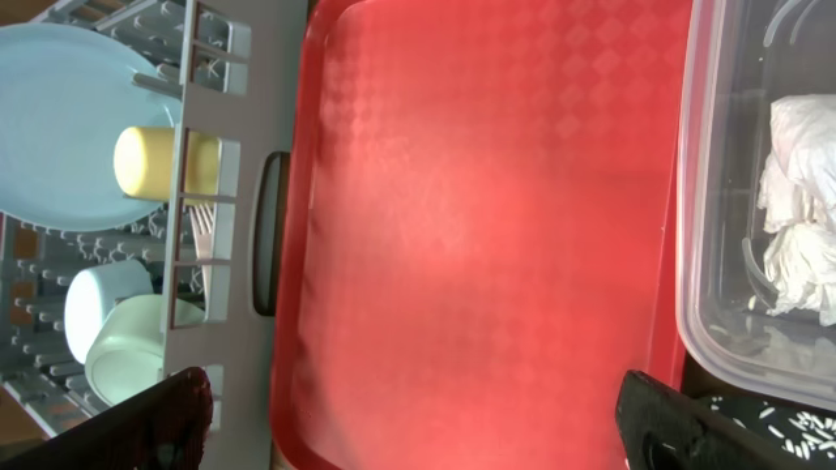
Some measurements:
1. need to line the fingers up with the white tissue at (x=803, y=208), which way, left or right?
right
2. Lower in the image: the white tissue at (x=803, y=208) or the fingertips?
the fingertips
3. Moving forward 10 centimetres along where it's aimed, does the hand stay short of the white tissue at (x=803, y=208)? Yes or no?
no
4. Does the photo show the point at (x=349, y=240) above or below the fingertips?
above
